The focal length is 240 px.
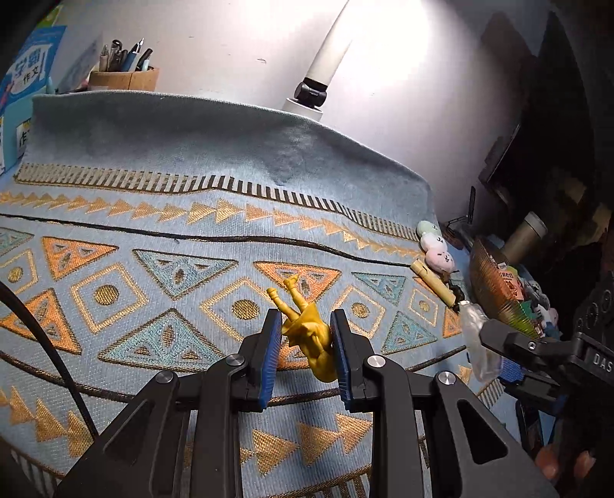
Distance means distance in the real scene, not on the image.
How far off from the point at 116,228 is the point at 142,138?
0.348 feet

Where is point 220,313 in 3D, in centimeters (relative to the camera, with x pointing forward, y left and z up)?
(14.5, 5.5, -3.8)

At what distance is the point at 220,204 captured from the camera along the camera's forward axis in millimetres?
202

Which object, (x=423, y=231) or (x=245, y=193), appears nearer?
(x=245, y=193)

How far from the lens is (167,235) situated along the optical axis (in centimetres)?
17.0

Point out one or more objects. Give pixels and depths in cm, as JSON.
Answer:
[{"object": "small yellow plastic figurine", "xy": [311, 333], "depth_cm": 10.7}]

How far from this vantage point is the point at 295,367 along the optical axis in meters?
0.138

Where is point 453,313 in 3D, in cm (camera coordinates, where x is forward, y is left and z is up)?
(25.8, -19.5, -7.6)

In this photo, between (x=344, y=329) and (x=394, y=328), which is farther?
(x=394, y=328)

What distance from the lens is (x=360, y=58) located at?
0.242 meters

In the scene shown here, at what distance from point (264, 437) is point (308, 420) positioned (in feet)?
0.095

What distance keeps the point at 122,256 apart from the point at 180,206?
77 mm

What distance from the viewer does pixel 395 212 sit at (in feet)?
1.180

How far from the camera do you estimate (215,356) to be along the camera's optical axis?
123 mm

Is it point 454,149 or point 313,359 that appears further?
point 454,149

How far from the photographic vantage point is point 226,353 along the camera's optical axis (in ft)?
0.418

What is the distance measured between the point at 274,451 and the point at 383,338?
129 mm

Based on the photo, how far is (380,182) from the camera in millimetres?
327
